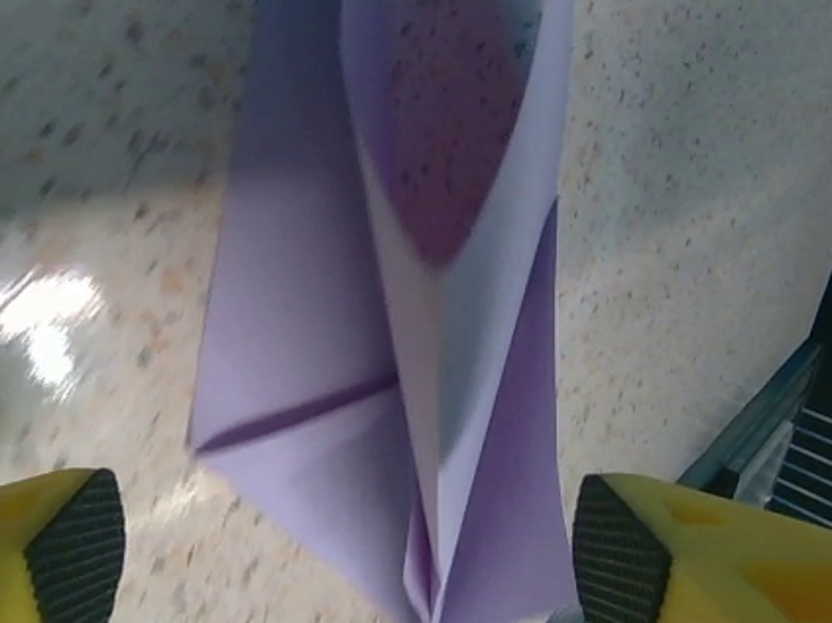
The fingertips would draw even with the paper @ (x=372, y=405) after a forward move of 2.3 in.
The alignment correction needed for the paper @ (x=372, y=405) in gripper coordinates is 0.2 in to the right and 1.3 in down.
